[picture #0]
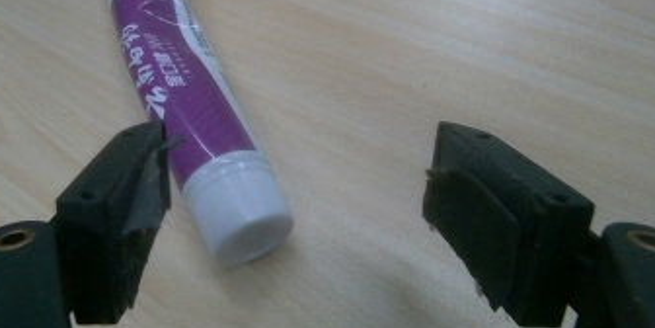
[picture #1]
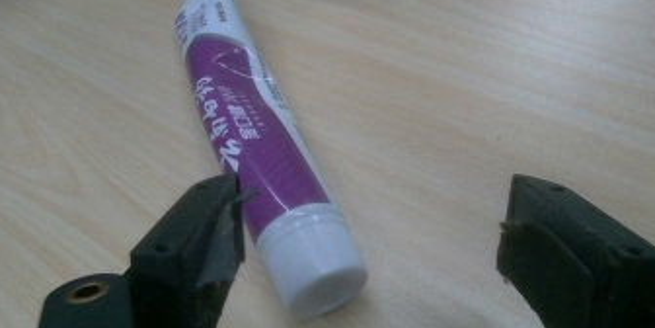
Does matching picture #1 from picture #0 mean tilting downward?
no
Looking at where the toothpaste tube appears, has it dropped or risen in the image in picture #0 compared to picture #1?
risen
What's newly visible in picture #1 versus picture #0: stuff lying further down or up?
up
